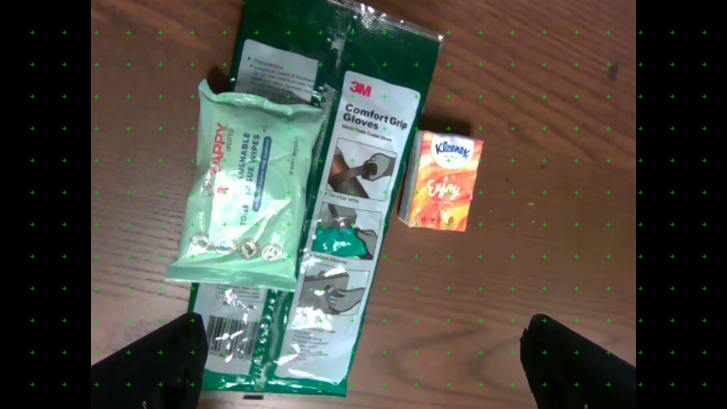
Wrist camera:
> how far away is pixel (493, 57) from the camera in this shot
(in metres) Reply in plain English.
The camera is 0.298 m from pixel (493, 57).
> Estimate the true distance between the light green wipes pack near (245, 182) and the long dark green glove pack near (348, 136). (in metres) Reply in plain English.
Around 0.078 m, point to point.
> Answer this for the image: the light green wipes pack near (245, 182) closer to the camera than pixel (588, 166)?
yes
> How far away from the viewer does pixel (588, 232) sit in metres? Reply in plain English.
It's 0.369 m away.
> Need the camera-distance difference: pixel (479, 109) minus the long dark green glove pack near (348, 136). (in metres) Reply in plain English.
0.044 m more distance.
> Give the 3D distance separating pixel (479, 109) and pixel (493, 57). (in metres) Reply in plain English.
It comes to 0.042 m.
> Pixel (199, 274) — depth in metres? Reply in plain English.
0.241 m, roughly.
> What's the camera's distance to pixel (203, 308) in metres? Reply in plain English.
It's roughly 0.264 m from the lens.
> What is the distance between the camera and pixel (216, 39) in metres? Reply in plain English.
About 0.239 m.
